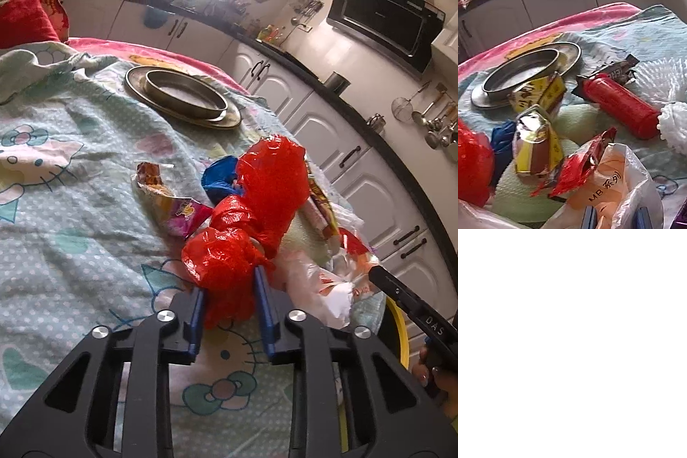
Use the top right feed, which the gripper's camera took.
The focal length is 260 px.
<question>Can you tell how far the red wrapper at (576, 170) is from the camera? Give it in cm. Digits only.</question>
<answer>14.1</answer>
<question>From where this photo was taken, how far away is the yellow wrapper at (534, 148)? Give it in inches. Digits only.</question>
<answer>6.9</answer>
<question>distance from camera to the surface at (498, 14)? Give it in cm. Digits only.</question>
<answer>147.7</answer>
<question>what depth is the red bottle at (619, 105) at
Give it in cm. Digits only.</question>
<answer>24.4</answer>
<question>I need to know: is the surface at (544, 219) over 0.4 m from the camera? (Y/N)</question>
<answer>N</answer>
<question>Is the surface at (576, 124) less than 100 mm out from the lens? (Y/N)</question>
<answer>N</answer>
